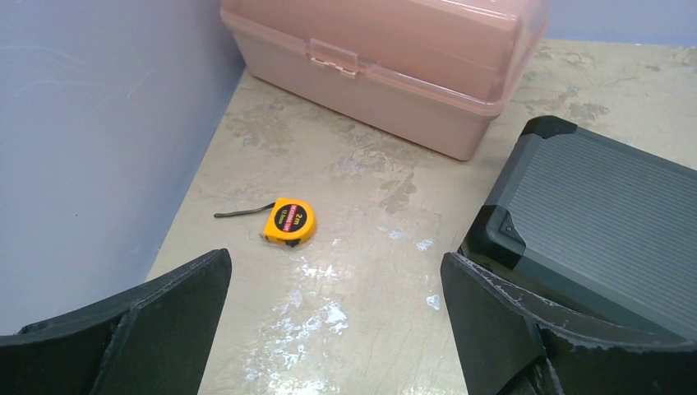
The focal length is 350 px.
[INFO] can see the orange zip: No
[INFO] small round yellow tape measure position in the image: (290, 223)
